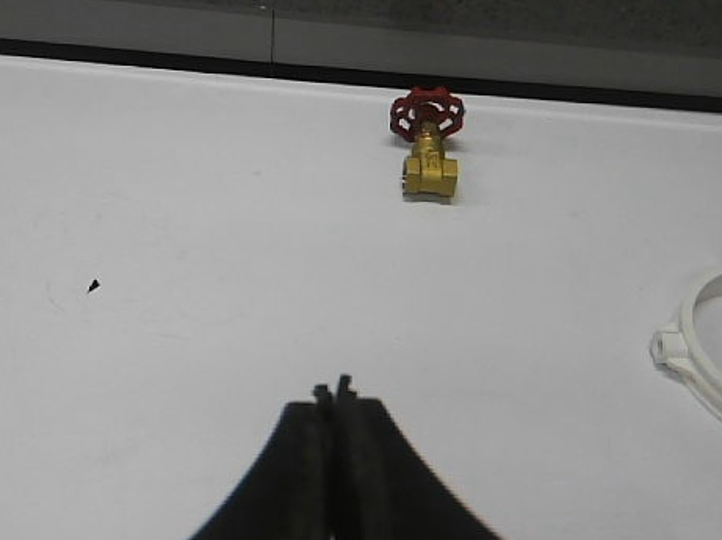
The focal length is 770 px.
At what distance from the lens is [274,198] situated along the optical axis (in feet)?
1.636

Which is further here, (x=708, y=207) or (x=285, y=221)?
(x=708, y=207)

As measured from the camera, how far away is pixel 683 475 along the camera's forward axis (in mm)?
385

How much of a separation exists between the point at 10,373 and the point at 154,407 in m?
0.076

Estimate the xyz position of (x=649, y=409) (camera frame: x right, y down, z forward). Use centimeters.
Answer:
(15.0, 7.3, 41.0)

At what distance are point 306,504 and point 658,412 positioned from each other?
1.191 ft

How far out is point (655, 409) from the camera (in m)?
0.411

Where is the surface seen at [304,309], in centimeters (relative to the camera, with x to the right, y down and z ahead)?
(-3.2, 2.2, 43.5)

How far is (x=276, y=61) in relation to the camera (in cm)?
59.0

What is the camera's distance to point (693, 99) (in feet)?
1.999

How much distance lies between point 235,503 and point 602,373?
1.204 ft

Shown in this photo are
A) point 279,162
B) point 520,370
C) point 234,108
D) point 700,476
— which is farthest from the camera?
point 234,108

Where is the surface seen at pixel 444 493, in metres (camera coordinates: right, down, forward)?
(0.010, 0.026, 0.091)

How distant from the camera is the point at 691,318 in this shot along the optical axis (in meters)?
0.429

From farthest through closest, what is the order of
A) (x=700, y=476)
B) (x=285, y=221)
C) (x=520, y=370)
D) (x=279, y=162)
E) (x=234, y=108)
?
(x=234, y=108) → (x=279, y=162) → (x=285, y=221) → (x=520, y=370) → (x=700, y=476)

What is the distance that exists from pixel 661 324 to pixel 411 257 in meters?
0.149

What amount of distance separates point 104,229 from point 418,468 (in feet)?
1.319

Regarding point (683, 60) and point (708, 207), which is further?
point (683, 60)

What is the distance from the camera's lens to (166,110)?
1.807 ft

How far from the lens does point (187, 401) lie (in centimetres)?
38.4

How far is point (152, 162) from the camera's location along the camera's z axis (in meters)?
0.510

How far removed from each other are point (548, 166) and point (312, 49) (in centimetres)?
19.6

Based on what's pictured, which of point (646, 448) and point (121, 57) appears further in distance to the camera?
point (121, 57)
